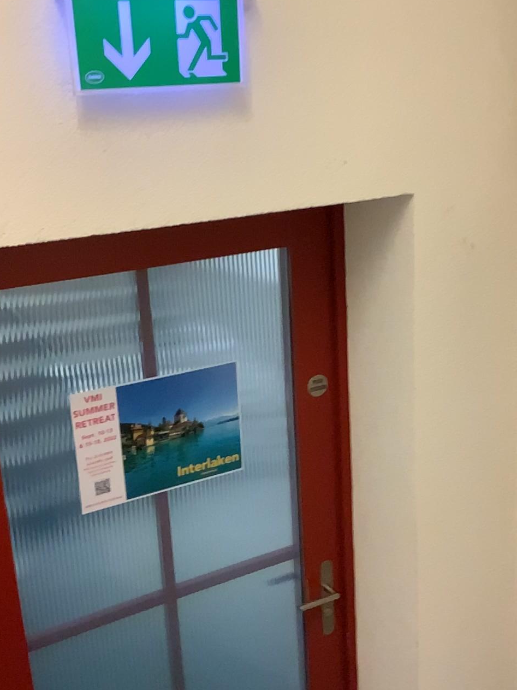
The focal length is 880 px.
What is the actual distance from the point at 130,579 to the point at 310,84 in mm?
1268

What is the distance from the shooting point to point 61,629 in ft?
6.95

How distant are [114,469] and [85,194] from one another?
0.78 metres

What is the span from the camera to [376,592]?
7.76 feet

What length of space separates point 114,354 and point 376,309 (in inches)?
24.9

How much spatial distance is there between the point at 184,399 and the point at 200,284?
3.68ft

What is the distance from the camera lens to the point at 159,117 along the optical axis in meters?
1.56

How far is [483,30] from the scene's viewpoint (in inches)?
72.6

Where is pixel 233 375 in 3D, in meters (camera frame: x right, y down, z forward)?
(-0.07, 0.08, 2.30)

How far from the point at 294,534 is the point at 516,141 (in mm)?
1182

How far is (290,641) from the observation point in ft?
8.17

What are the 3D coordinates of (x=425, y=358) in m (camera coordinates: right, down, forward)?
(0.38, 0.03, 1.99)

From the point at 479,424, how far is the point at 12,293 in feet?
3.74

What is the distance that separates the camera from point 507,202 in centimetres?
198

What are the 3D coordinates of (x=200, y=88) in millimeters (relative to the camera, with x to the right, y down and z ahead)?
(-104, -460, 1569)

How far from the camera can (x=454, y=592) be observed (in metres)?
2.21

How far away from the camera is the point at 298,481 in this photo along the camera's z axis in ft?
7.74

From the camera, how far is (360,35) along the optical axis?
171cm
